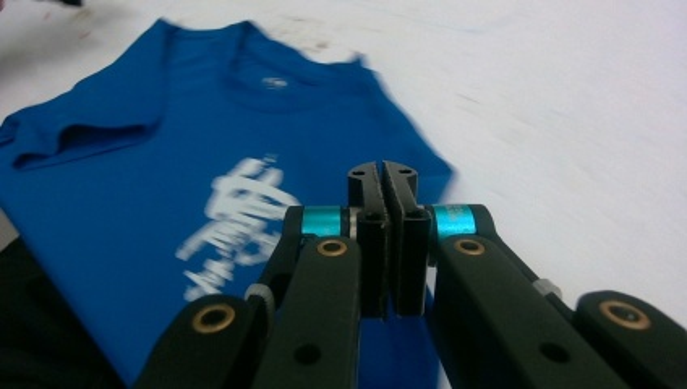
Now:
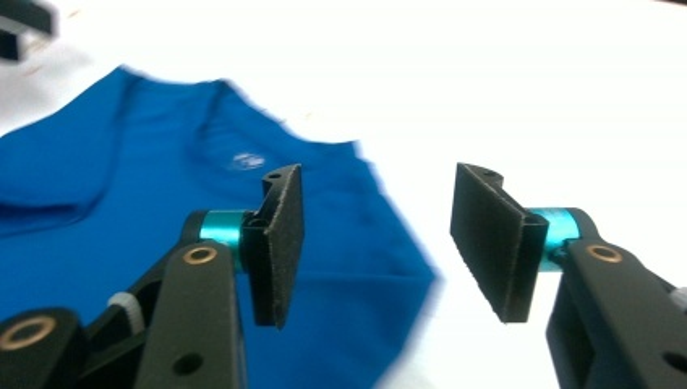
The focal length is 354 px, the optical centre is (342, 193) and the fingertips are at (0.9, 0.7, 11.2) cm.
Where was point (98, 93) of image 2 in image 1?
[144, 44]
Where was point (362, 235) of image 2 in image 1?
[370, 126]
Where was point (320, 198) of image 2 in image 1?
[334, 105]
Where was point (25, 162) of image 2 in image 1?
[98, 101]
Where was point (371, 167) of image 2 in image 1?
[376, 76]
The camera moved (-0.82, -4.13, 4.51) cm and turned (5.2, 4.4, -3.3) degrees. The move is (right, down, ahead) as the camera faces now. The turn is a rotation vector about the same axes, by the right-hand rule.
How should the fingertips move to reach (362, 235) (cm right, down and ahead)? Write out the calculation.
In image 1: (370, 126)
Lens distortion: small
Without the rotation = (370, 126) rotated by (-5.2, -4.4, 3.3) degrees = (345, 160)
Shift in y = 160 - 235 = -75 px
Pixels from centre = 160 - 193 = -33 px
Depth = (focal length × move down - pixels from centre × move ahead) / shift = (354 × (-4.13) - (-33) × 4.51) / (-75) = (-1462.02 - (-148.83)) / (-75) = -1313.19 / (-75) = 17.5 cm
Right of the camera = (x - centre x) × depth / focal length = (362 - 342) × 17.5 / 354 = 1.0 cm
Down from the camera = (y - centre y) × depth / focal length = (235 - 193) × 17.5 / 354 = 2.1 cm
From the fingertips = (right, down, depth) - fingertips = (1.0, 2.1, 17.5) - (0.9, 0.7, 11.2) = (0.1, 1.4, 6.3) cm
Is that point where the fingertips would close? no
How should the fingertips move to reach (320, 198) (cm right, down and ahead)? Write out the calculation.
In image 1: (334, 105)
Lens distortion: small
Without the rotation = (334, 105) rotated by (-5.2, -4.4, 3.3) degrees = (311, 137)
Shift in y = 137 - 198 = -61 px
Pixels from centre = 137 - 193 = -56 px
Depth = (focal length × move down - pixels from centre × move ahead) / shift = (354 × (-4.13) - (-56) × 4.51) / (-61) = (-1462.02 - (-252.56)) / (-61) = -1209.46 / (-61) = 19.8 cm
Right of the camera = (x - centre x) × depth / focal length = (320 - 342) × 19.8 / 354 = -1.2 cm
Down from the camera = (y - centre y) × depth / focal length = (198 - 193) × 19.8 / 354 = 0.3 cm
From the fingertips = (right, down, depth) - fingertips = (-1.2, 0.3, 19.8) - (0.9, 0.7, 11.2) = (-2.1, -0.4, 8.6) cm
Is that point where the fingertips would close? no
